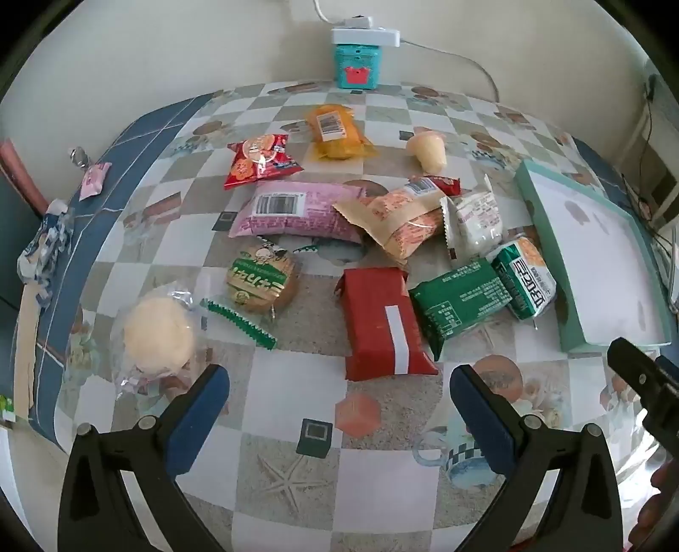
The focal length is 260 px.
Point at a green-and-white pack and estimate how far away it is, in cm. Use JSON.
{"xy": [517, 261], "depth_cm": 16.9}
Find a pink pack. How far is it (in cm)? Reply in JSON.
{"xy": [281, 206], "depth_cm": 18.5}
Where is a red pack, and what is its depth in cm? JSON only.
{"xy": [382, 330], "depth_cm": 15.1}
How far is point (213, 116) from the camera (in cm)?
33.9
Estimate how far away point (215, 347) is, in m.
0.174
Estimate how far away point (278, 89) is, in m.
0.373
